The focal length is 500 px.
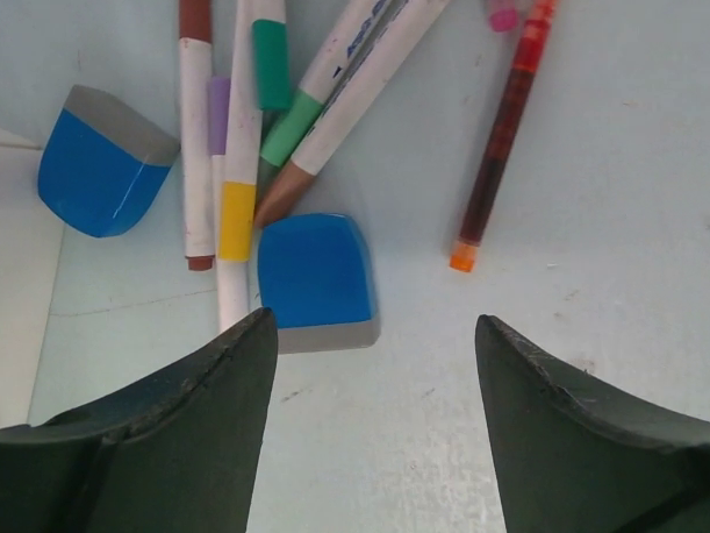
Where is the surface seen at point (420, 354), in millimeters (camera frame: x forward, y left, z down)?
(206, -27, 36)

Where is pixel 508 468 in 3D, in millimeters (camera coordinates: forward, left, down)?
(111, -35, 45)

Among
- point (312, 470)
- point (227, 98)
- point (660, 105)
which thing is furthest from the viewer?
point (312, 470)

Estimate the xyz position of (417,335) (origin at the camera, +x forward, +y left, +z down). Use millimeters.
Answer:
(205, -26, 29)

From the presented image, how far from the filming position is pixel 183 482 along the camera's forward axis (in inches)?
3.22

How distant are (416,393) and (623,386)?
0.082 metres

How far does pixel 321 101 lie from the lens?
193mm

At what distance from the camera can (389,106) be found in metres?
0.194

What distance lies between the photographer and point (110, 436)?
0.212 feet

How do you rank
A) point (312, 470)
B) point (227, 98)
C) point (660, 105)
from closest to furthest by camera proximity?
point (660, 105)
point (227, 98)
point (312, 470)

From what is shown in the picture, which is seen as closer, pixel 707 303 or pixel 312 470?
pixel 707 303

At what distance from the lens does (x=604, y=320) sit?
18.8 centimetres

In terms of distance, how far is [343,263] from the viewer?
18.6 centimetres

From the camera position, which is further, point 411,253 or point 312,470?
point 312,470

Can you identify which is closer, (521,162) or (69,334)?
(521,162)

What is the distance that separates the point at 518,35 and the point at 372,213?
85 millimetres

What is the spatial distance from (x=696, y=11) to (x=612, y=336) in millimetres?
119

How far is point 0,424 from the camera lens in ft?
0.777

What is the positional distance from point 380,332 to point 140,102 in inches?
5.56

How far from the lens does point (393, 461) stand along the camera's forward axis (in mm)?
216

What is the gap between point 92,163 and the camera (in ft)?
0.667

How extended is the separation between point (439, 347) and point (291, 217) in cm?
8.0

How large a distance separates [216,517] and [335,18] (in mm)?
174
